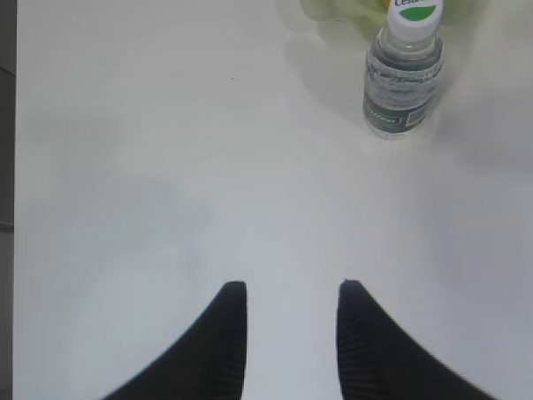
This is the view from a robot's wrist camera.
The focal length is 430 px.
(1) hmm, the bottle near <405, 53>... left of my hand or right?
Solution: right
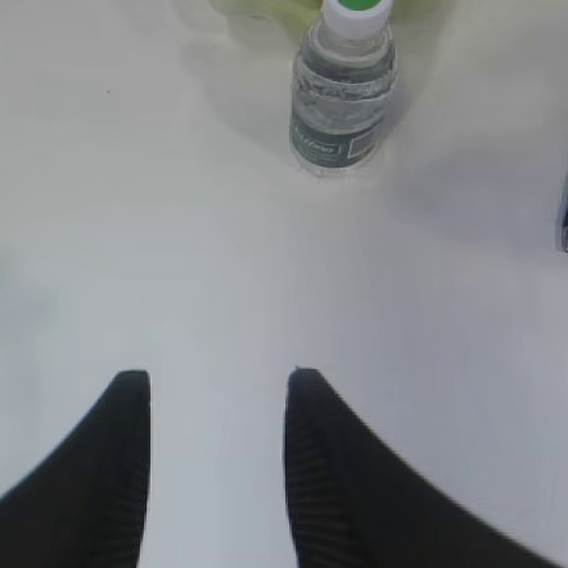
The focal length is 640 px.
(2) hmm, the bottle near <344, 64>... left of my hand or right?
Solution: right
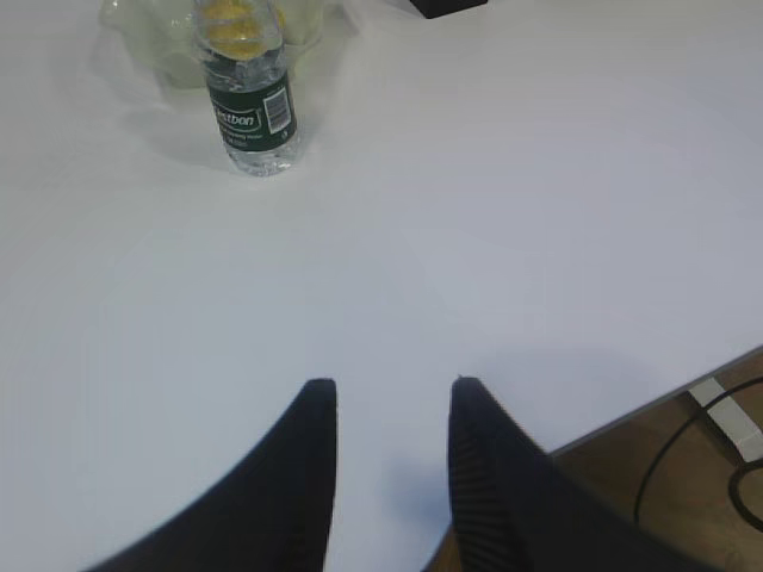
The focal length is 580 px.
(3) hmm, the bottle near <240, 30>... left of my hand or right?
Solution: left
